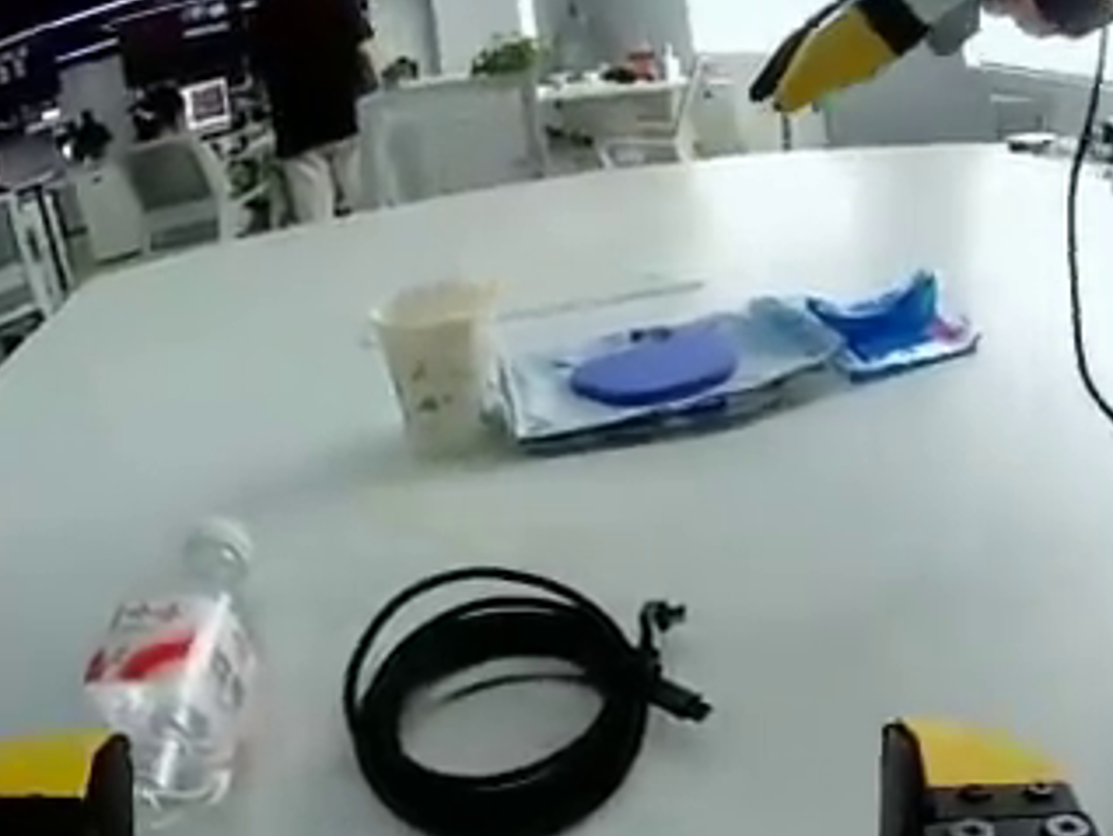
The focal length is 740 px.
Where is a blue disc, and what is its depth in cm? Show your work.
Location: (666, 365)
Opposite edges: (571, 379), (737, 355)
Apparent size = √((737 - 571)² + (379 - 355)²) = 168 px
Real size ≈ 10.7 cm
Depth = focal length × real size / apparent size = 740 × 10.7 / 168 = 47.1 cm
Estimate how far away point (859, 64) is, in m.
0.23
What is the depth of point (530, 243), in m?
0.81
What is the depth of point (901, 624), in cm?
25.4
